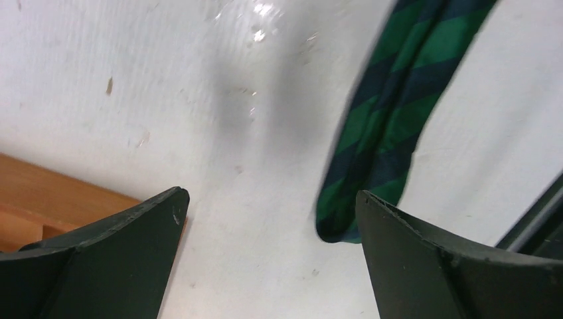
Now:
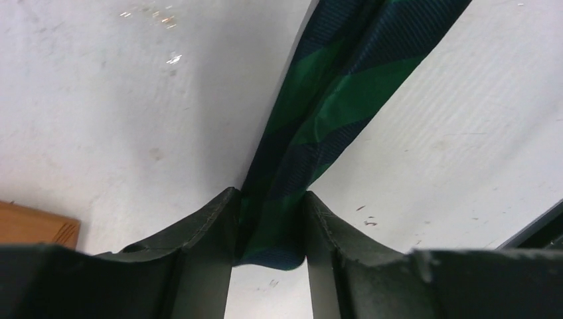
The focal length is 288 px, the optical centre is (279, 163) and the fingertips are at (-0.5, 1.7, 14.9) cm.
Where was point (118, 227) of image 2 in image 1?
[210, 221]
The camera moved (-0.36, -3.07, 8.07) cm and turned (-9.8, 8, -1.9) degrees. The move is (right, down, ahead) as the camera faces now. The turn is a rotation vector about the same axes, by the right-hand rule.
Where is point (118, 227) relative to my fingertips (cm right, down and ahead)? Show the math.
In image 1: (210, 221)
Lens distortion: small
Without the rotation = (210, 221) rotated by (9.8, -8, 1.9) degrees = (166, 169)
Parallax in y = 169 - 227 = -58 px
Pixels from centre = 169 - 163 = 6 px
Depth = (focal length * move down - pixels from centre * move ahead) / parallax = (288 * (-3.07) - 6 * 8.07) / (-58) = (-884.16 - 48.42) / (-58) = -932.58 / (-58) = 16.1 cm
Right of the camera = (x - centre x) * depth / focal length = (118 - 279) * 16.1 / 288 = -9.0 cm
Down from the camera = (y - centre y) * depth / focal length = (227 - 163) * 16.1 / 288 = 3.6 cm
From the fingertips = (right, down, depth) - fingertips = (-9.0, 3.6, 16.1) - (-0.5, 1.7, 14.9) = (-8.5, 1.9, 1.2) cm
Between the fingers? no
